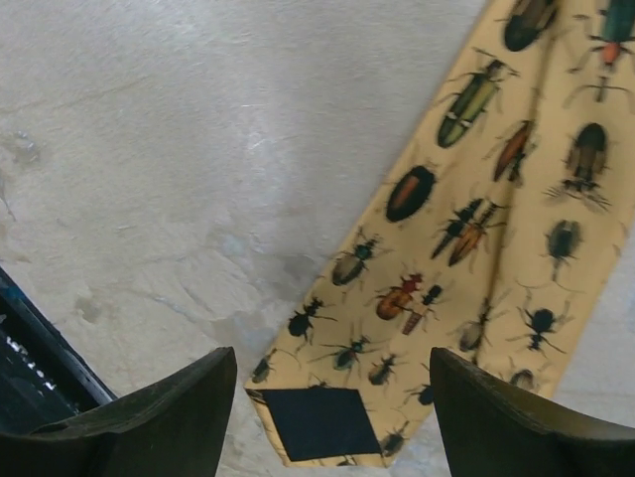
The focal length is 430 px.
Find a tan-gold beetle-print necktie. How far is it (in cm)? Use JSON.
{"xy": [468, 268], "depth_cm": 16.8}
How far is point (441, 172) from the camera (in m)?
0.154
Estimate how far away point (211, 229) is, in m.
0.174
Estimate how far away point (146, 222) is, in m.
0.176
